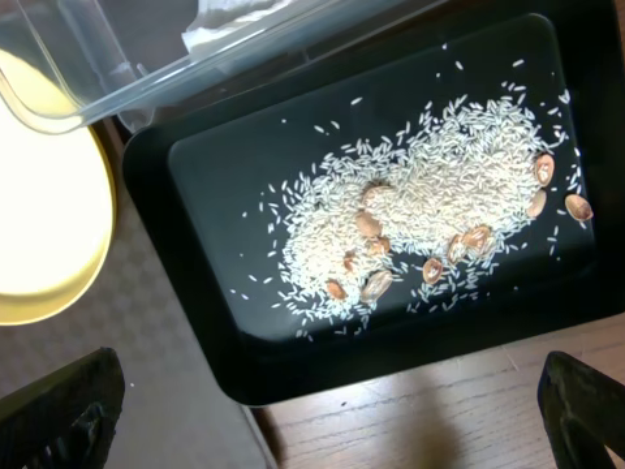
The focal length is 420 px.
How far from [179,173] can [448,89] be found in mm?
179

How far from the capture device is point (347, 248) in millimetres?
282

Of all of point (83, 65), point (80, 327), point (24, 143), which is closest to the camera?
point (83, 65)

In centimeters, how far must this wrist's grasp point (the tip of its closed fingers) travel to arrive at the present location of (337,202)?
18.9

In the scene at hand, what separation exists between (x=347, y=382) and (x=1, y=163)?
0.275 metres

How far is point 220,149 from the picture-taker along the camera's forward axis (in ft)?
0.897

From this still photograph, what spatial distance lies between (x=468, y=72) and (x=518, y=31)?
0.035m

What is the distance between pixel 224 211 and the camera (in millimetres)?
285

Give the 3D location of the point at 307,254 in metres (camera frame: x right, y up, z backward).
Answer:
(-0.003, -0.014, -0.287)

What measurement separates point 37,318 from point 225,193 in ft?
0.542

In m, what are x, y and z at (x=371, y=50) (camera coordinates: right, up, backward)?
(0.035, 0.107, -0.244)

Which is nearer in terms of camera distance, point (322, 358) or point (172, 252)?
point (172, 252)

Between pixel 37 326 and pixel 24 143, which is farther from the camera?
pixel 37 326

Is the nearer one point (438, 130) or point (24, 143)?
point (438, 130)

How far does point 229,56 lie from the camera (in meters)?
0.174

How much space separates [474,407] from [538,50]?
0.812 ft

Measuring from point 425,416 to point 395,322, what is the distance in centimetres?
8.4

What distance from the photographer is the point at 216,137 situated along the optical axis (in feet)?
0.891

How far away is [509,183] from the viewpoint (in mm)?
260

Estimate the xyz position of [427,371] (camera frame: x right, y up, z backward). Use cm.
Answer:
(8.5, -10.1, -30.7)

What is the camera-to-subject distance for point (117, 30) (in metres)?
0.258

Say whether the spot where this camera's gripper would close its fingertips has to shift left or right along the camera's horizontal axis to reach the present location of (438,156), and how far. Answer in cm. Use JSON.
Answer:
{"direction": "right", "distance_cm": 7.6}

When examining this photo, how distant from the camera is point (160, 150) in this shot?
27.0cm

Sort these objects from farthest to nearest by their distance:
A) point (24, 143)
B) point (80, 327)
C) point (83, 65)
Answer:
point (80, 327), point (24, 143), point (83, 65)

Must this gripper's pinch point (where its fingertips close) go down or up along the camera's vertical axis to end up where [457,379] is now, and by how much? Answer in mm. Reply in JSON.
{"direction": "down", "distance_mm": 72}

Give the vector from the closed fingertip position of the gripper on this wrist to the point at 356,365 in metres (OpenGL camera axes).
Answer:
(0.027, -0.055, -0.194)

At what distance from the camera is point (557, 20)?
0.758 ft
